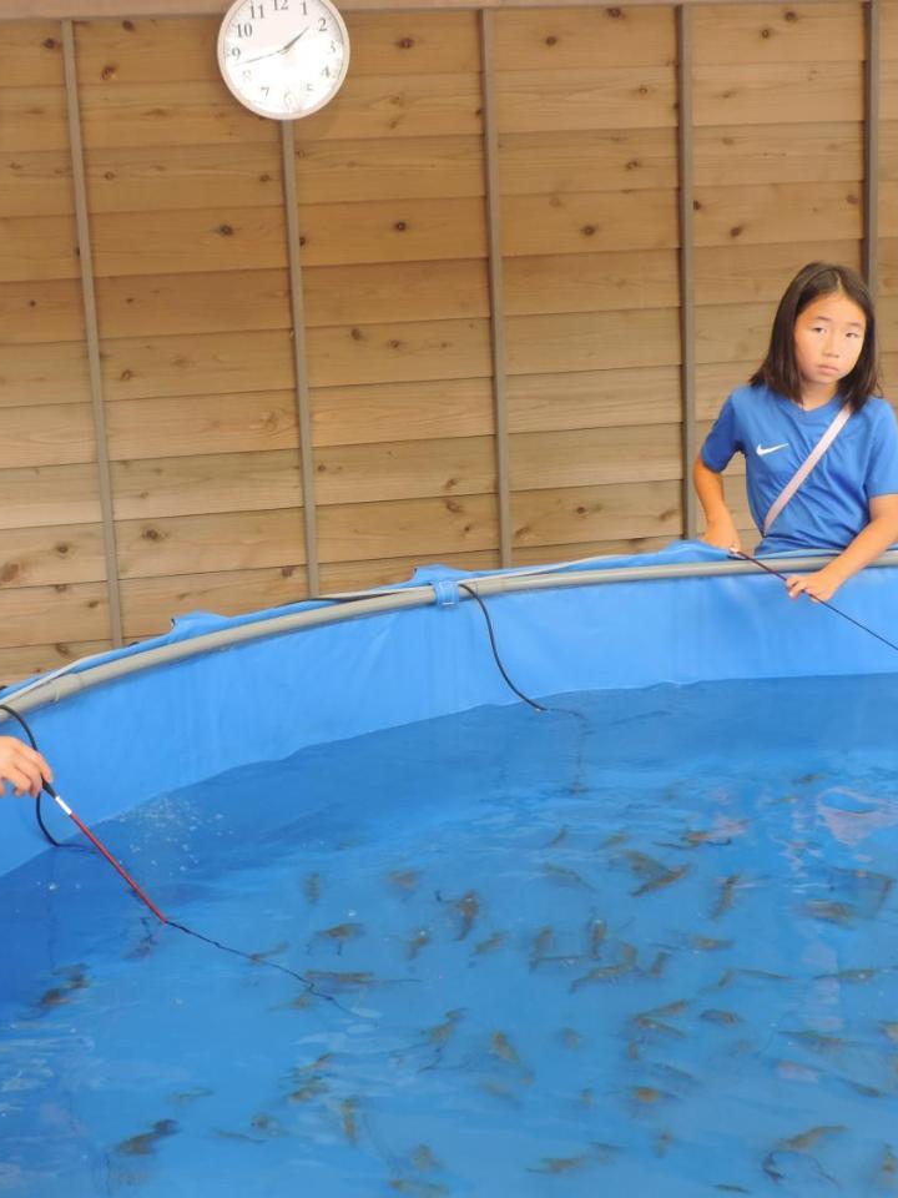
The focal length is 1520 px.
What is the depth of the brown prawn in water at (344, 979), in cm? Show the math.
Endpoints: (305, 976), (375, 976)
True size ≈ 11.9 cm
Apparent size = 375 − 305 = 70 px
Distance = focal length × true size ÷ apparent size = 1520 × 11.9 ÷ 70 = 258.4 cm
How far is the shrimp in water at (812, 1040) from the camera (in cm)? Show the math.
Endpoints: (785, 1035), (844, 1048)
True size ≈ 9.2 cm
Apparent size = √((844 − 785)² + (1048 − 1035)²) = 60 px
Distance = focal length × true size ÷ apparent size = 1520 × 9.2 ÷ 60 = 233.1 cm
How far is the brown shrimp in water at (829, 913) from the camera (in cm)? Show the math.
Endpoints: (805, 908), (853, 914)
True size ≈ 8.9 cm
Apparent size = √((853 − 805)² + (914 − 908)²) = 48 px
Distance = focal length × true size ÷ apparent size = 1520 × 8.9 ÷ 48 = 281.8 cm
